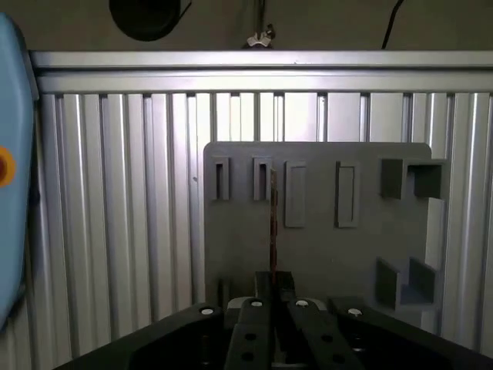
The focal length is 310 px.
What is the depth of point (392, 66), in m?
0.273
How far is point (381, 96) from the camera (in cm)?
27.5
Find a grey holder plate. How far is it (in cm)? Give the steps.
Position in the image: (353, 207)
Edges: (204, 228), (425, 233)
Span in the image = sqrt((425 - 204)**2 + (233 - 228)**2) = 221 px
True span ~ 20.5 cm
Depth = focal length * true span / span in the image = 310 * 20.5 / 221 = 28.8 cm
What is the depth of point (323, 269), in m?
0.282
